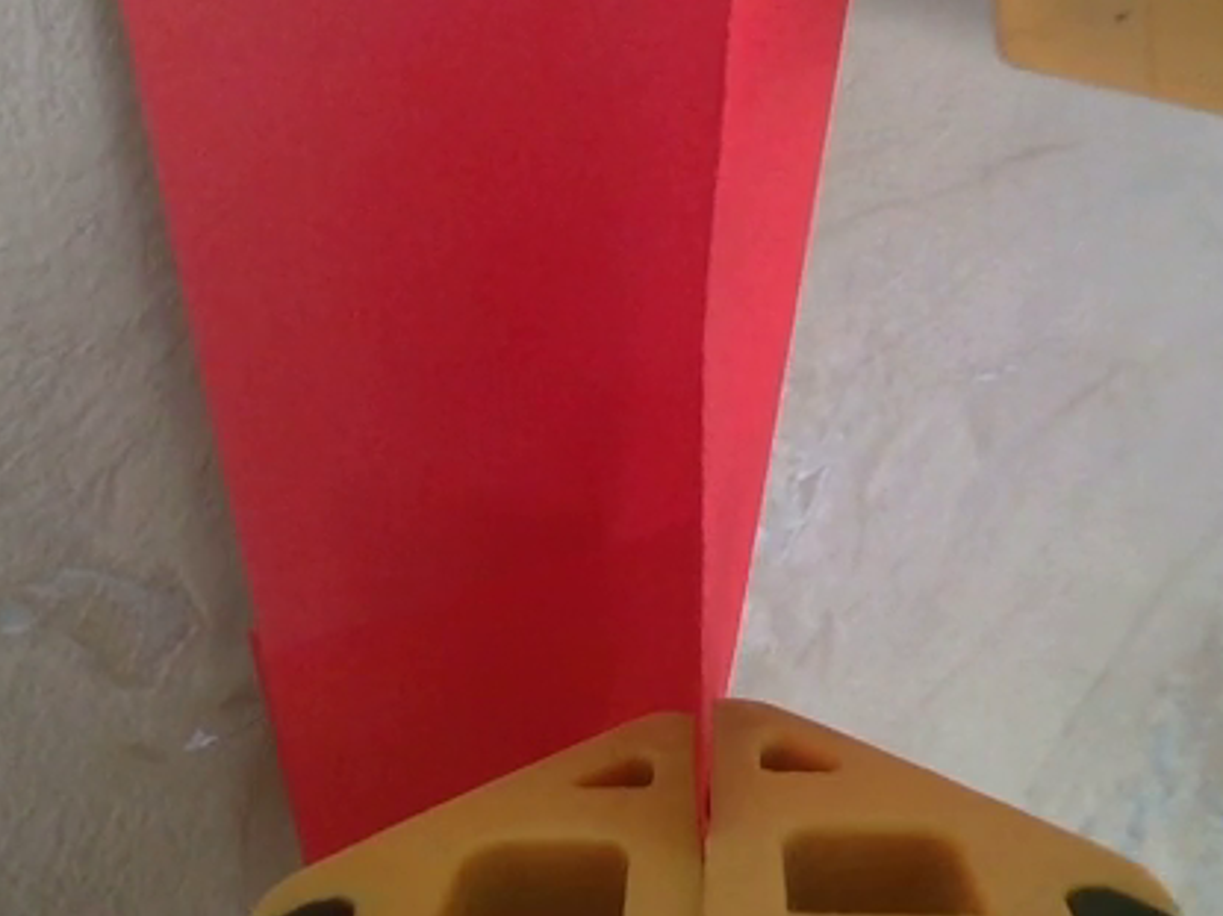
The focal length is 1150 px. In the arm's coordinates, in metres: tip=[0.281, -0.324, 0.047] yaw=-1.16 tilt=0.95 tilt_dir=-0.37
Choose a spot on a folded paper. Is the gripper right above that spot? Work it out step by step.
Folded paper: at (467, 231)
Going straight down, the gripper lands at: (510, 716)
Gap right in the image ≈ -0.007 m
Gap up in the image ≈ 0.048 m
Image right, in the arm's axes = (cos(yaw), sin(yaw)) = (cos(-1.16), sin(-1.16)) = (0.399, -0.917)
Image up, in the arm's axes = (-sin(yaw), cos(yaw)) = (0.917, 0.399)
Move = gap right × image right + gap up × image up = -0.007 × (0.399, -0.917) + 0.048 × (0.917, 0.399) = (0.041, 0.026) m
Goal = tip + move = (0.281, -0.324) + (0.041, 0.026) = (0.322, -0.298) m
Distance to move = √(0.041² + 0.026²) = 0.049 m
Lined up (within 0.02 m)? 0.049 ≥ 0.02, so no
